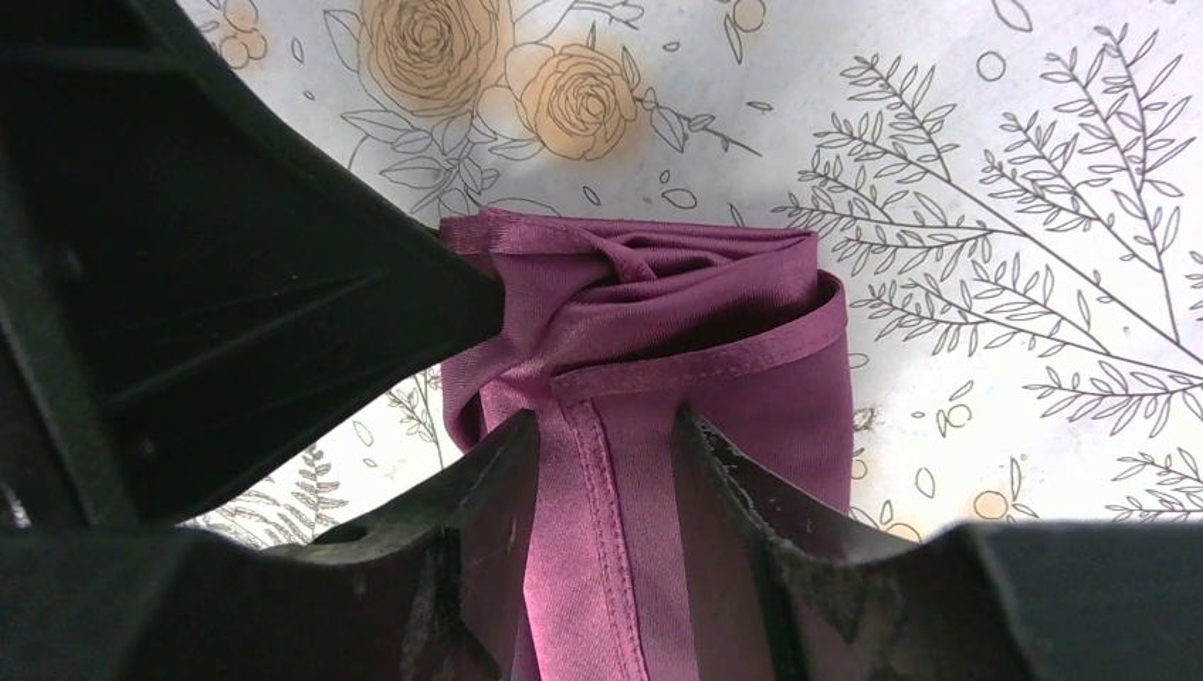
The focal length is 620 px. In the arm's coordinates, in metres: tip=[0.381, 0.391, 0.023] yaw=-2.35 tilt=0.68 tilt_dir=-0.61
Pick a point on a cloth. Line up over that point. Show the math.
Cloth: pixel (666, 315)
Where the gripper would land: (604, 422)
Gap right in the picture ≈ 0.015 m
Gap up in the picture ≈ 0.029 m
Picture right, in the arm's axes = (cos(yaw), sin(yaw)) = (cos(-2.35), sin(-2.35)) = (-0.703, -0.711)
Picture up, in the arm's axes = (-sin(yaw), cos(yaw)) = (0.711, -0.703)
Move = gap right · picture right + gap up · picture up = 0.015 · (-0.703, -0.711) + 0.029 · (0.711, -0.703) = (0.010, -0.031) m
New position = tip + move = (0.381, 0.391) + (0.010, -0.031) = (0.391, 0.360) m
Length of the move = √(0.010² + (-0.031)²) = 0.033 m
Lined up before moving (within 0.02 m)? 0.033 ≥ 0.02, so no
